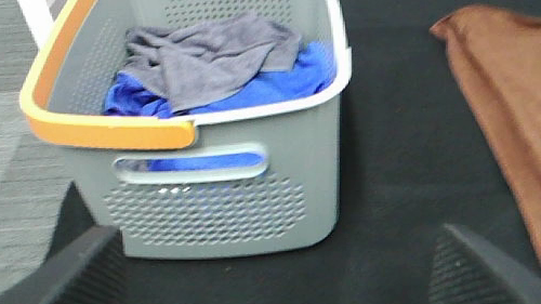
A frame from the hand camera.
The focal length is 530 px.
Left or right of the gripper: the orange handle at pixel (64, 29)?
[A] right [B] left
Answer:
[B] left
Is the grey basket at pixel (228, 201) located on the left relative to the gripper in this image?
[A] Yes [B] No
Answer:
[A] Yes
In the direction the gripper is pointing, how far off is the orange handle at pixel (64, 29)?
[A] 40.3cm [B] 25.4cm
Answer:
[A] 40.3cm
